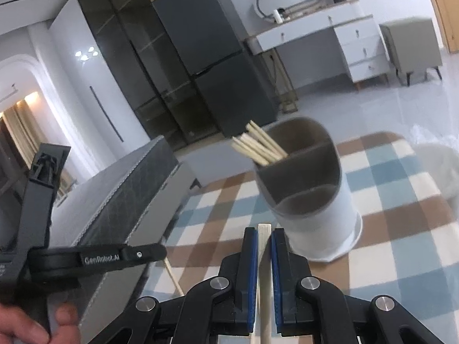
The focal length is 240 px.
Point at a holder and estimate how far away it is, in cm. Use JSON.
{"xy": [317, 226], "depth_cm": 27.5}
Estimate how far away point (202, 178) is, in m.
1.639
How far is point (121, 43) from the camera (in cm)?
171.7
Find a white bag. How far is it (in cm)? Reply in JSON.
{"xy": [446, 167], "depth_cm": 53.1}
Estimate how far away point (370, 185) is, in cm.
40.2
